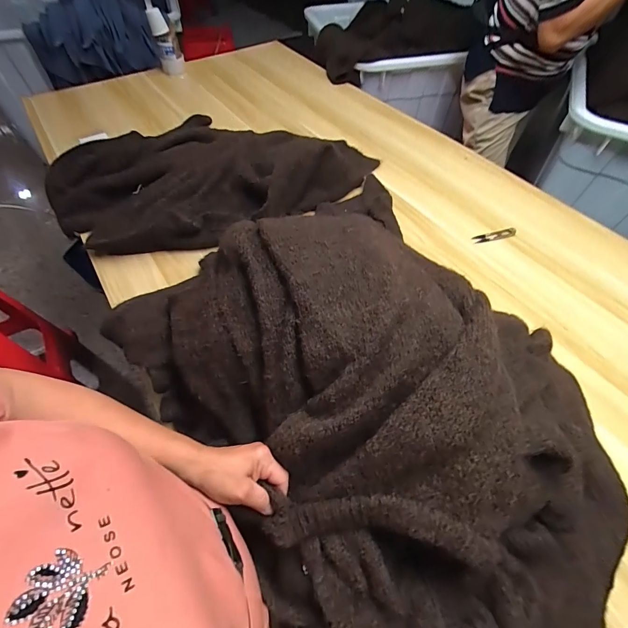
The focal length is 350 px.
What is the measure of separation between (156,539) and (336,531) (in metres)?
0.199

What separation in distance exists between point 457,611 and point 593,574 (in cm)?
18.1

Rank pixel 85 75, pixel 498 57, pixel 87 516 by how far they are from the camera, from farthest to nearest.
pixel 85 75 > pixel 498 57 > pixel 87 516

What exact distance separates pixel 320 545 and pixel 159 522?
19.7cm

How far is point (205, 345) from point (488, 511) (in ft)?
1.235

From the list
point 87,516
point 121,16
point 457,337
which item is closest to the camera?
point 87,516

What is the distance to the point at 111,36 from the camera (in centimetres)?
133.1

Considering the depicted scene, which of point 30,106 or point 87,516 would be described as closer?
point 87,516

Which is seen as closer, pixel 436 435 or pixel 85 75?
pixel 436 435

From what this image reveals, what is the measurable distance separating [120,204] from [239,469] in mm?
708

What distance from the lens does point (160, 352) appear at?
0.536 meters

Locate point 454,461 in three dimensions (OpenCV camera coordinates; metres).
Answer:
(0.139, 0.146, 0.341)

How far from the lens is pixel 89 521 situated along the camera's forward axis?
0.671ft

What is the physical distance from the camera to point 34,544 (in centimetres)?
17.9

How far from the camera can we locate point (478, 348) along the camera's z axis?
36.7cm

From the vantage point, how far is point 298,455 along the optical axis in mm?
392

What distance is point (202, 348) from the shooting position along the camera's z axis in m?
0.476

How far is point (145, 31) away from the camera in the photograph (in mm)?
1154

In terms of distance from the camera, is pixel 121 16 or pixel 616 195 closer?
pixel 616 195

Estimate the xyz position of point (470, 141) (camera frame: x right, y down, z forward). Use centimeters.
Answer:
(54.8, -60.1, 120.6)

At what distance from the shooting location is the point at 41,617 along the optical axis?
0.163 metres

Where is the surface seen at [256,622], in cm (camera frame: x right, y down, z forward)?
(-5.2, 27.6, 30.9)

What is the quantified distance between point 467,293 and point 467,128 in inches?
42.35
